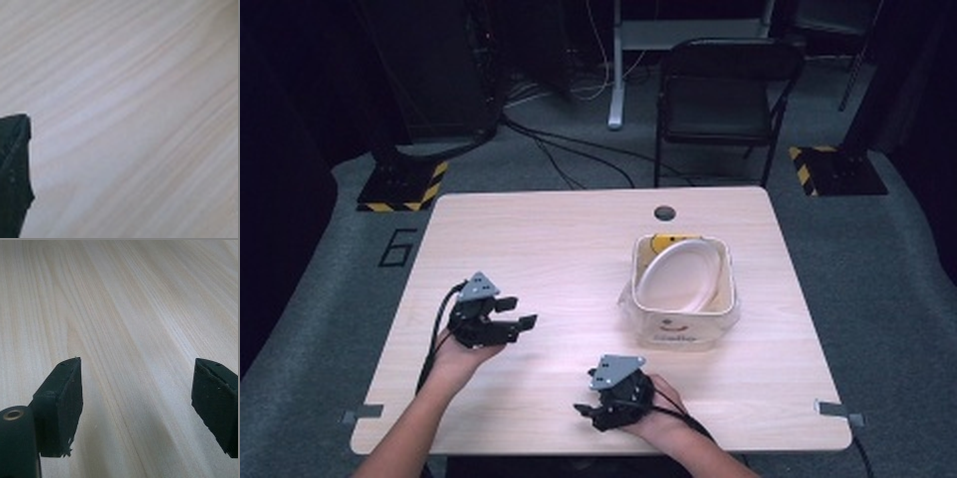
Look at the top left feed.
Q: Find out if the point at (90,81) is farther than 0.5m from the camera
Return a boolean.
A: False
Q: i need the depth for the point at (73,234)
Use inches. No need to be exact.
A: The point at (73,234) sits about 8in away.
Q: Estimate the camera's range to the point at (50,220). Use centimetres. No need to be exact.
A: The depth is 19cm.
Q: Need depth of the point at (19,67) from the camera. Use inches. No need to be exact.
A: I'd say 9in.
